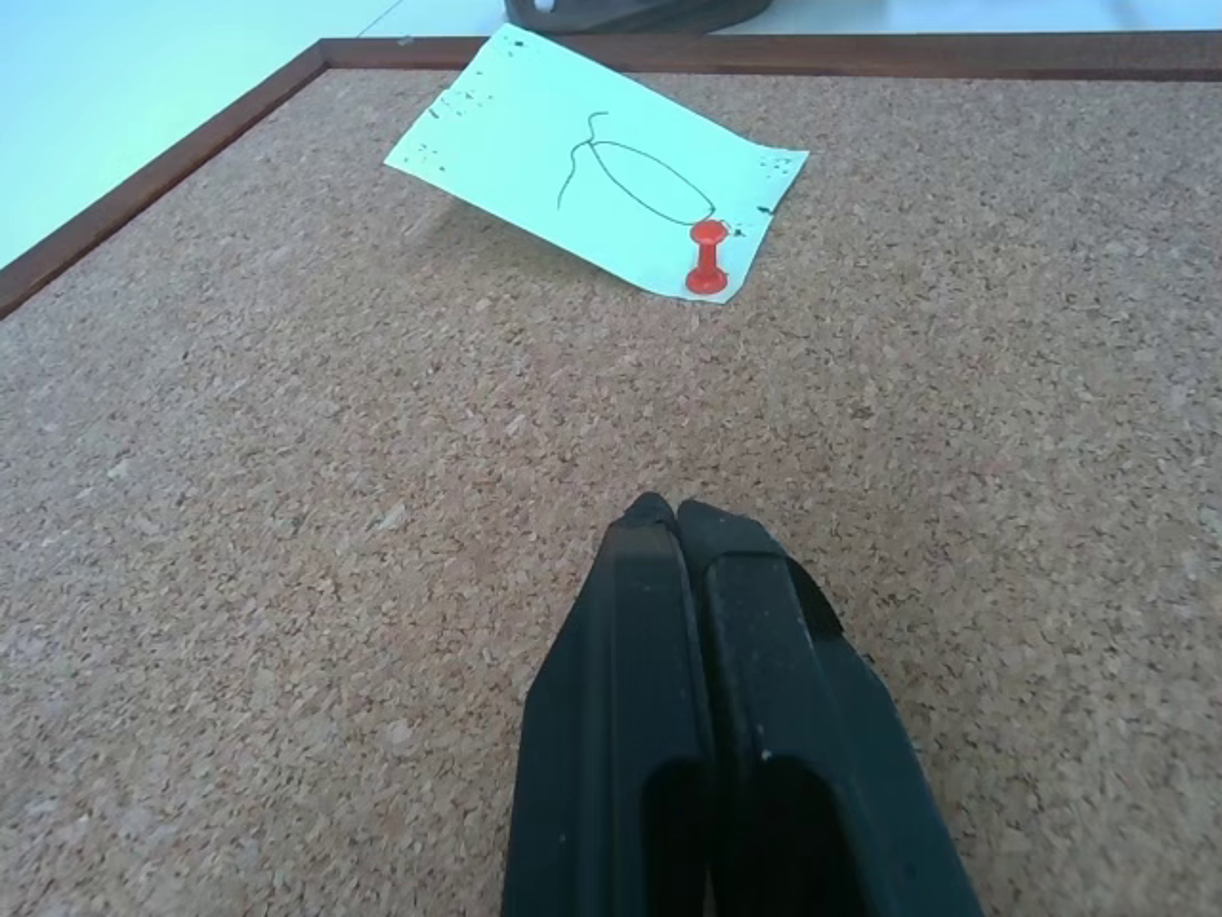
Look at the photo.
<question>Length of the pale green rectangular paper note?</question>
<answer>0.074 m</answer>
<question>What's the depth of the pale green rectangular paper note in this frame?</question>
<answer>0.157 m</answer>
